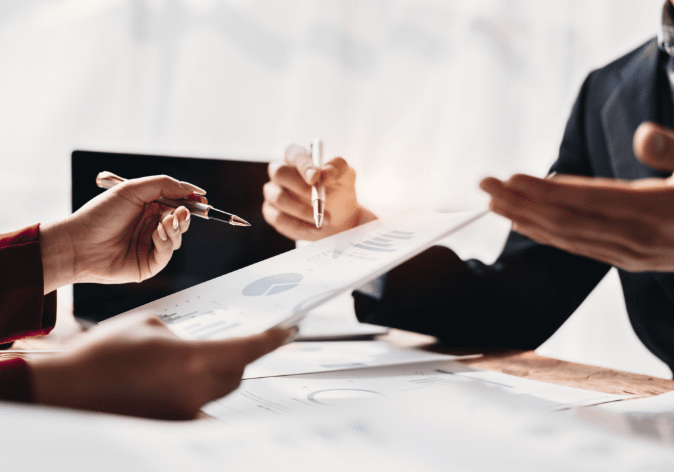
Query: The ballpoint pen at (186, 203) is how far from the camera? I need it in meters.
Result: 0.455
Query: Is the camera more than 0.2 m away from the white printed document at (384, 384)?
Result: yes
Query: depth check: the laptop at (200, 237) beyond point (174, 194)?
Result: yes
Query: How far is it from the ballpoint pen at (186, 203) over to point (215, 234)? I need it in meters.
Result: 0.128
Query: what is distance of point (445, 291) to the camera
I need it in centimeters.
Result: 50.9
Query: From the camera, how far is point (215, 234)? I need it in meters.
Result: 0.580
